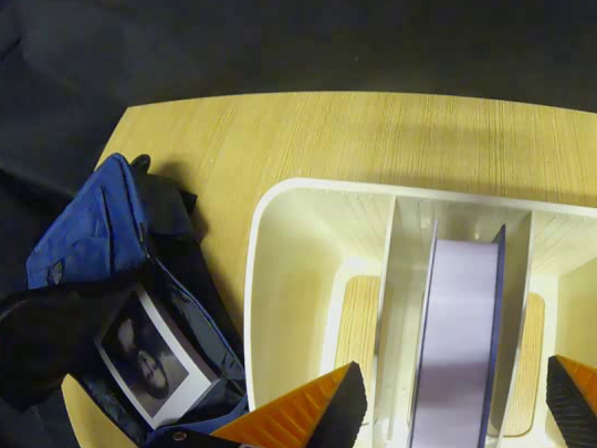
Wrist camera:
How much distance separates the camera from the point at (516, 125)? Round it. 35cm.
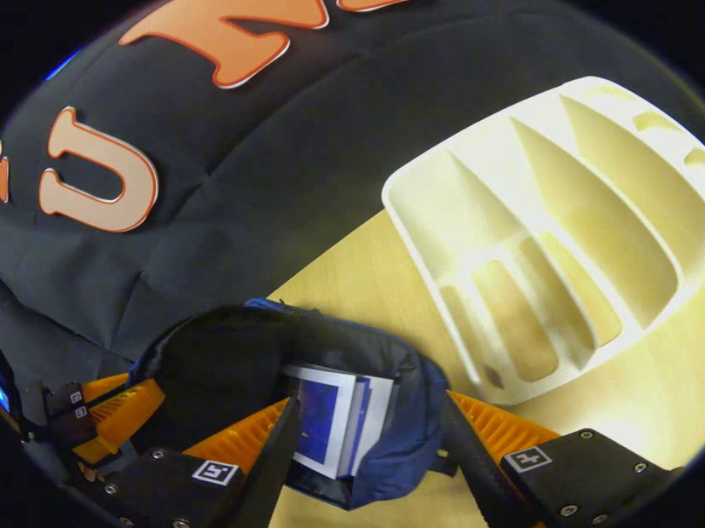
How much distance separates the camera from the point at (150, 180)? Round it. 33cm.
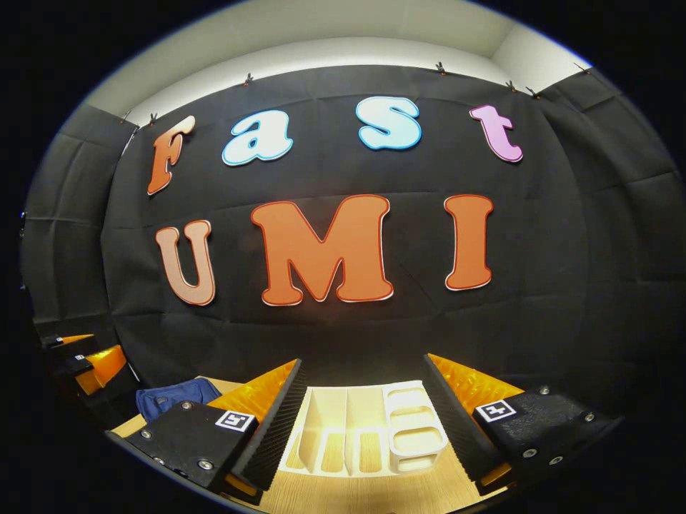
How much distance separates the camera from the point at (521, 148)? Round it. 63cm.
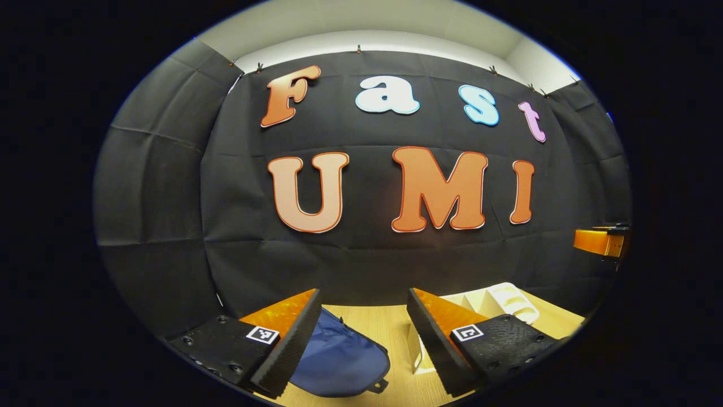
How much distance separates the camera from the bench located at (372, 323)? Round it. 61cm.
